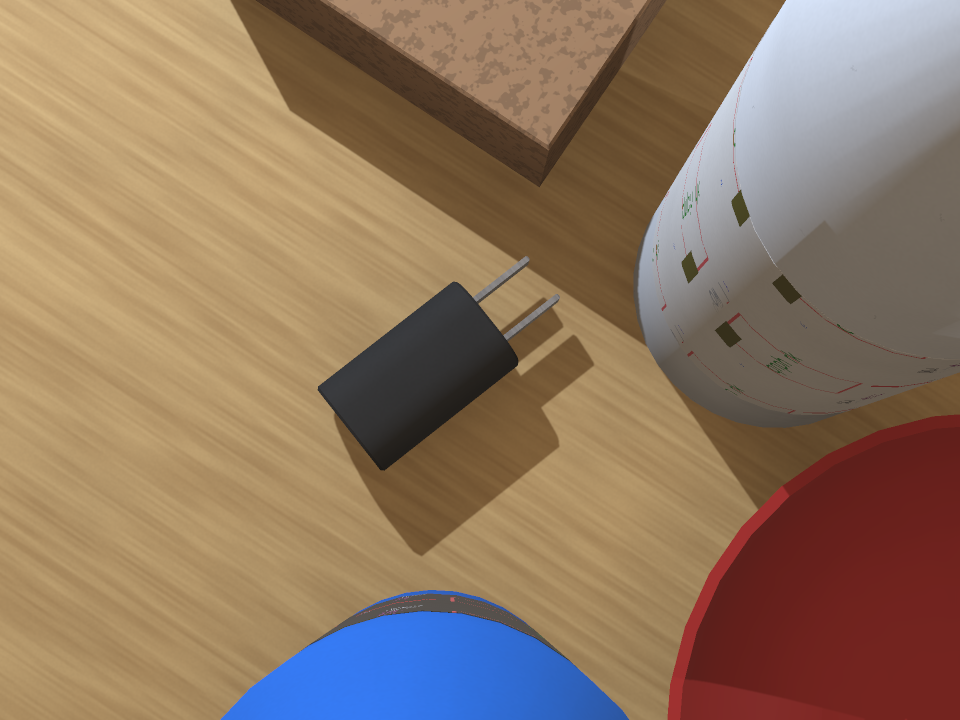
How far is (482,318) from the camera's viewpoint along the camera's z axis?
399 millimetres

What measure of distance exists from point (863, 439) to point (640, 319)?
0.07 m

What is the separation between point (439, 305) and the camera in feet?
1.32

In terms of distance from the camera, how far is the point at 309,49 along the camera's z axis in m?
0.43

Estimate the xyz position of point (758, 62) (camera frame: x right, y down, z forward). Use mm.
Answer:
(46, -49, 261)

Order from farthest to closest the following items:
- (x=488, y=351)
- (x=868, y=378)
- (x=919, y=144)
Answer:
(x=488, y=351), (x=868, y=378), (x=919, y=144)

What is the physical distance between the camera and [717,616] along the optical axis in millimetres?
380

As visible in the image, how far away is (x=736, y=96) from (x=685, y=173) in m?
0.06

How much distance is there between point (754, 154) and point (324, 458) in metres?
0.19

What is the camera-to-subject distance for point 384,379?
1.301ft

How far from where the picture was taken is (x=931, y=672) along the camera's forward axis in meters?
0.41

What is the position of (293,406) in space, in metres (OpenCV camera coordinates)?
(-0.050, 0.012, 0.417)

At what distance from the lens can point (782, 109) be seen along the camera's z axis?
238 millimetres

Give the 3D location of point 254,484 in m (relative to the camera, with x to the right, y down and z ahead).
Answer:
(-0.060, 0.033, 0.415)

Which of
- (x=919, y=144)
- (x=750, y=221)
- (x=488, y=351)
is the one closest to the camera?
(x=919, y=144)

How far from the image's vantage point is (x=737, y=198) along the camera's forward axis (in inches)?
10.91

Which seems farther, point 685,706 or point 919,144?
point 685,706

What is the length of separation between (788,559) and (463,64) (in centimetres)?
14.8

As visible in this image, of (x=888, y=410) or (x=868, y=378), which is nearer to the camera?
(x=868, y=378)

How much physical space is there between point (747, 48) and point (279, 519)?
0.18 meters

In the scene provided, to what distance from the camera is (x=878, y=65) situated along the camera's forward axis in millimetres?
218

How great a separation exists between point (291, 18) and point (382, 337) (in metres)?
0.09

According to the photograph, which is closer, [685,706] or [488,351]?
[685,706]
